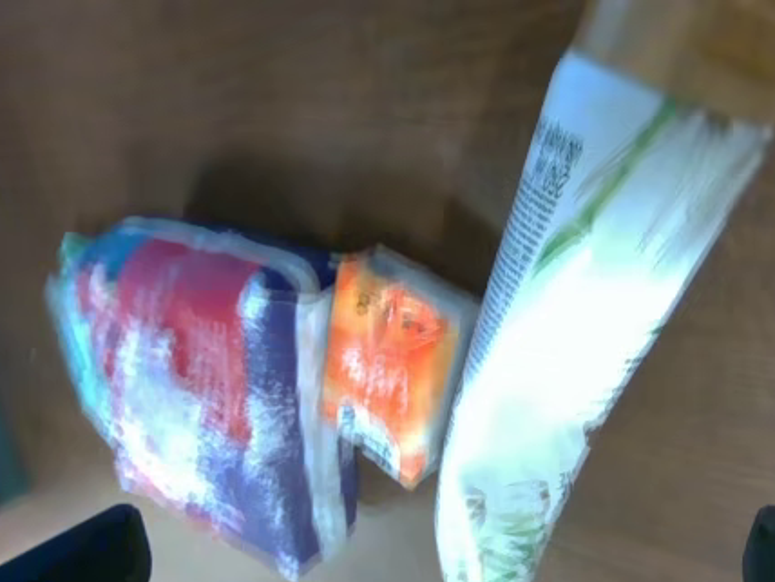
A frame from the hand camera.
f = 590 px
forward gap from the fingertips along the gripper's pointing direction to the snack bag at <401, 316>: 106 mm.
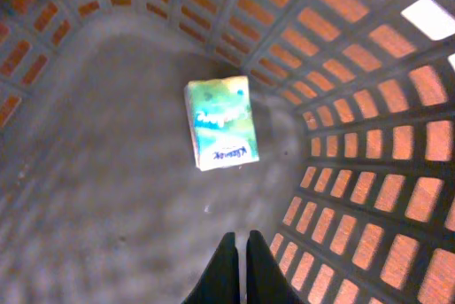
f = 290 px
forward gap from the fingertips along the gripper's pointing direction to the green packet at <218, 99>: 150 mm.
